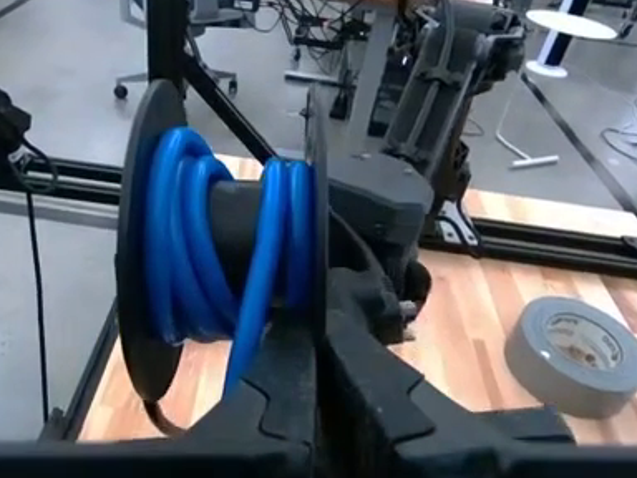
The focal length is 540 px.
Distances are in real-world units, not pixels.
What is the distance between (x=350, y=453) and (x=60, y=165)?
31.41 inches

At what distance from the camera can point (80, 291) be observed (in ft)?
5.29

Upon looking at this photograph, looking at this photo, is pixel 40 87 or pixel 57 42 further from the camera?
pixel 57 42

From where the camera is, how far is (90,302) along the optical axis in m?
1.58

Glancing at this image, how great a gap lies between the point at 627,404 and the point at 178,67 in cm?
63.2

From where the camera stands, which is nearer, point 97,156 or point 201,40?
point 97,156

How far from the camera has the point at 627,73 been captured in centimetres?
417.0

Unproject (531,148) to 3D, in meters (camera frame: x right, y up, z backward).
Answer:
(1.112, 0.477, -2.954)

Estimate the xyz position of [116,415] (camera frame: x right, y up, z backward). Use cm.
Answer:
(-19.1, -16.7, -48.8)

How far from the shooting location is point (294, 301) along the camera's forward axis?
0.356ft

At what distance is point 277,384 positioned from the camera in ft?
0.23

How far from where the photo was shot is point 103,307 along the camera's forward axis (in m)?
1.57

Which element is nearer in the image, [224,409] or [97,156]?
[224,409]

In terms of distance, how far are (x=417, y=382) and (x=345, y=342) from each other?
0.63 inches

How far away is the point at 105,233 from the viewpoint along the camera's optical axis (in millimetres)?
1846

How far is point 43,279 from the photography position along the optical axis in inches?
63.97

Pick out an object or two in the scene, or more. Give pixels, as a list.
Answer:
- blue cord [216, 264]
- strand [264, 307]

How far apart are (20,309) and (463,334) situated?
4.488 feet
